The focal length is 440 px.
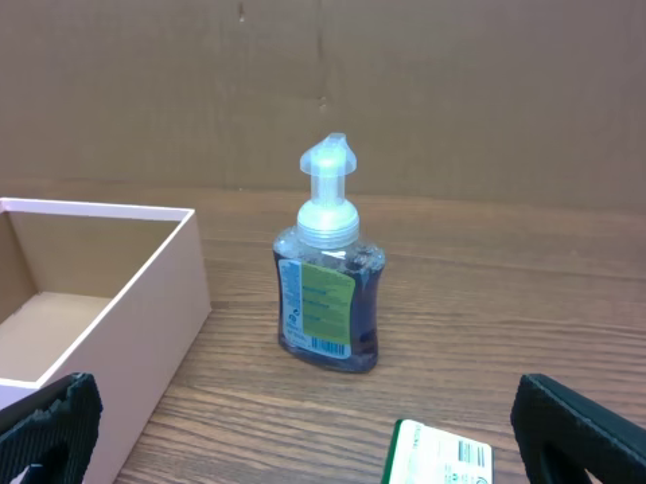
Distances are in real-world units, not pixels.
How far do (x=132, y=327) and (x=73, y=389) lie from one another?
0.617 feet

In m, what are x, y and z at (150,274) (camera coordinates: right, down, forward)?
(-0.112, 0.021, 0.277)

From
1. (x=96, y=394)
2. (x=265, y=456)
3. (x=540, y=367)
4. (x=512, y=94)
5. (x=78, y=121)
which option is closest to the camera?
(x=96, y=394)

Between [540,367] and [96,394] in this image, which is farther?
[540,367]

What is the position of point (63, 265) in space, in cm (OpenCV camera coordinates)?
(-24.5, 2.2, 39.7)

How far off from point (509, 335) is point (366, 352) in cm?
13.3

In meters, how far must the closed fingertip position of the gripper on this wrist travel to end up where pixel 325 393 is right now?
0.238

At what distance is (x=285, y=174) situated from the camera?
631 mm

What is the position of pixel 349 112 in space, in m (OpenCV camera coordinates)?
(0.034, -0.171, 0.576)

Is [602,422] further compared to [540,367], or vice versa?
[540,367]

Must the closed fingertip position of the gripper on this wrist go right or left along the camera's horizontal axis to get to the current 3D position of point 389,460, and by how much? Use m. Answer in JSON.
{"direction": "right", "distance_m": 0.043}

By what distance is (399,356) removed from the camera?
1.156 feet

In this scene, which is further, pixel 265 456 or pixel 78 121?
pixel 78 121

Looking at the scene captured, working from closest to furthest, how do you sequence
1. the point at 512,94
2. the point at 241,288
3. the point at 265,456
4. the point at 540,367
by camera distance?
the point at 265,456 → the point at 540,367 → the point at 241,288 → the point at 512,94

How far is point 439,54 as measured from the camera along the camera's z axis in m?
0.526

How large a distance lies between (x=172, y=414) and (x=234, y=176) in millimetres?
408

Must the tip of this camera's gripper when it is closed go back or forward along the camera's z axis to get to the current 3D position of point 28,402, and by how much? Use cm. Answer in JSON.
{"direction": "back", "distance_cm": 2.0}

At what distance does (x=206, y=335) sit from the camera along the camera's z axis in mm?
371

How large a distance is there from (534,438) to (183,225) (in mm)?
286

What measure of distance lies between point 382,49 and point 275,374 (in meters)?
0.405

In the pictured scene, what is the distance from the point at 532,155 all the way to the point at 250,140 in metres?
0.373

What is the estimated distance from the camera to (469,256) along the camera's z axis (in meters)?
0.485

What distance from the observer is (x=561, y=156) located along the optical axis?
1.849 ft

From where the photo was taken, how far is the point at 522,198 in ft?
1.962

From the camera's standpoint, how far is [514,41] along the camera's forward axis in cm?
50.8

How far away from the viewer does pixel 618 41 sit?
494 mm

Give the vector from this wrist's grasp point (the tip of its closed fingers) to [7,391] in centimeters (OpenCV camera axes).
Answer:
(-13.9, 3.4, 9.6)
